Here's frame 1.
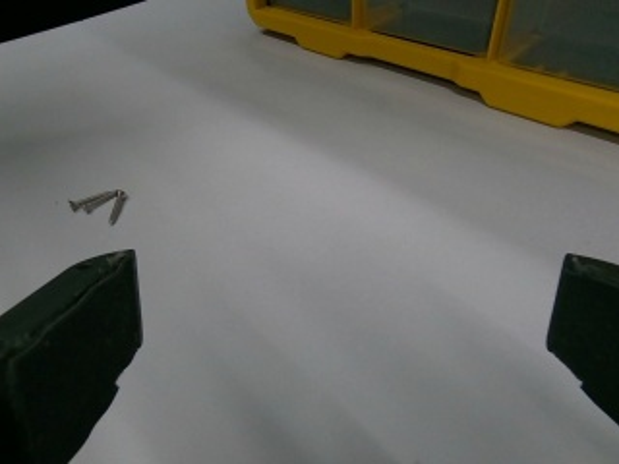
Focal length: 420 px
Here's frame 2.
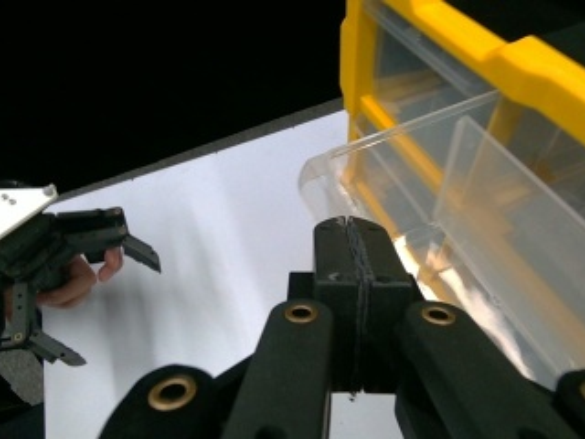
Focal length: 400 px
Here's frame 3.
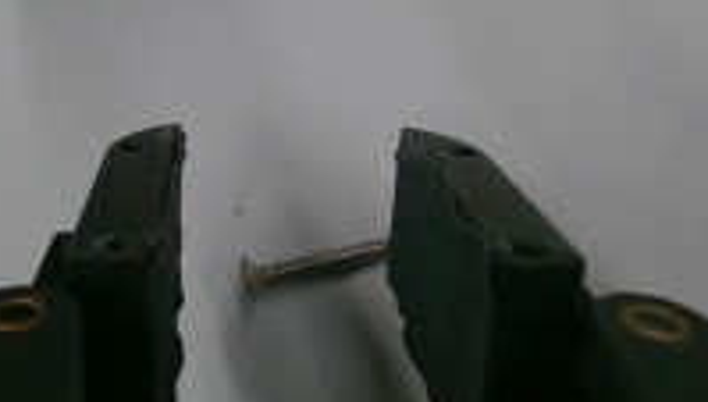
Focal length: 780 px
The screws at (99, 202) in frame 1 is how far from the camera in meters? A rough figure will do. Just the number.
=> 0.25
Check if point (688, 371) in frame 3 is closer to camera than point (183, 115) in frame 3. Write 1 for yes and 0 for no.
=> 1
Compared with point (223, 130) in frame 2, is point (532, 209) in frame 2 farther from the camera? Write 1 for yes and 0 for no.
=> 0
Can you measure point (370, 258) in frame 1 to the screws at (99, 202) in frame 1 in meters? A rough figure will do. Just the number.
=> 0.17
